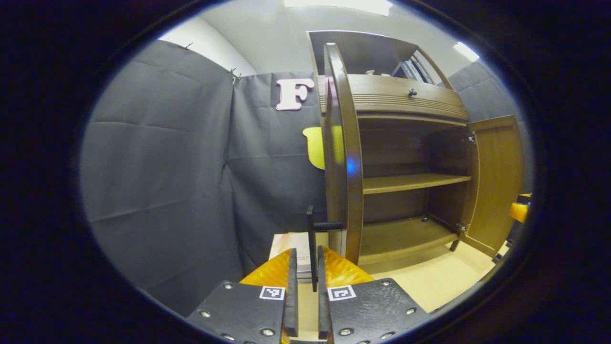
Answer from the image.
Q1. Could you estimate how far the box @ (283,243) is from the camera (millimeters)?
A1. 611

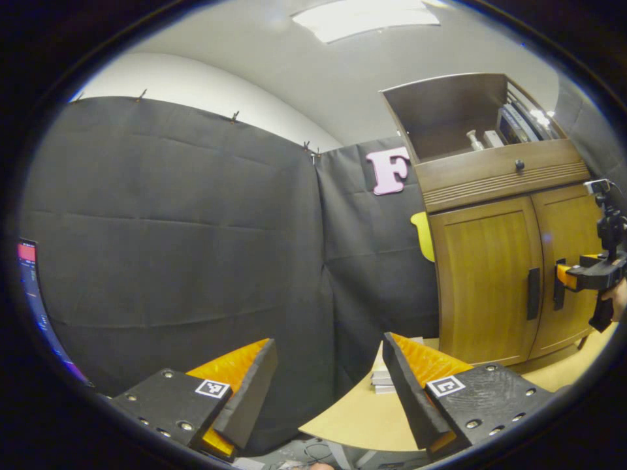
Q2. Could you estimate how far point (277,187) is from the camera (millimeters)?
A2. 1111

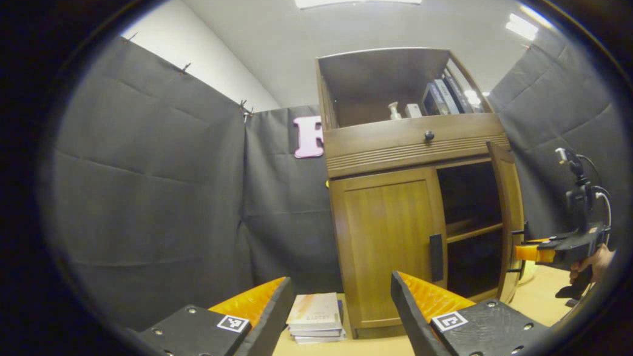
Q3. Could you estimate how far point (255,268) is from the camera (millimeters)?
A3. 975

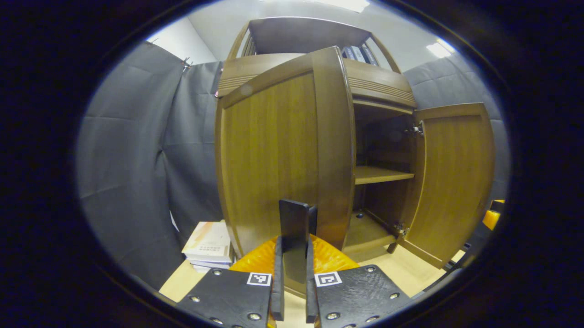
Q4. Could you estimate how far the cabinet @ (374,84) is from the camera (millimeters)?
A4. 307

